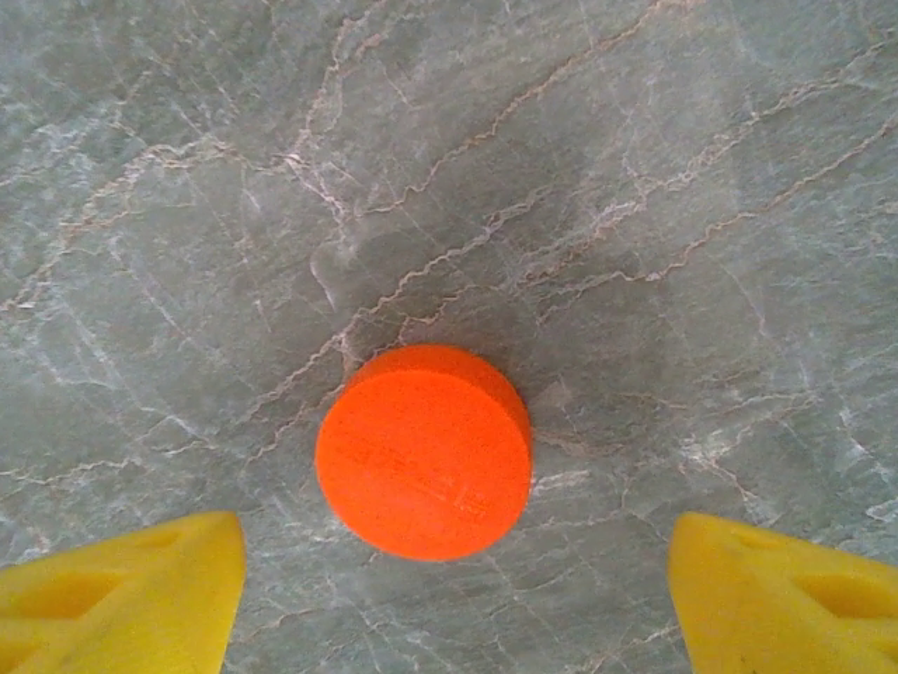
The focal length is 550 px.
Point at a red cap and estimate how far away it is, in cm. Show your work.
Position in the image: (424, 452)
Endpoints: (423, 344), (423, 559)
Span in pixels = 559 − 344 = 215 px
Real span ≈ 5.2 cm
Distance from the camera = focal length × real span ÷ span in pixels = 550 × 5.2 ÷ 215 = 13.3 cm
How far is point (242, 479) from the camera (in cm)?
15.5
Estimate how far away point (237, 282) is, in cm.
13.6
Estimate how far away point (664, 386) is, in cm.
13.3
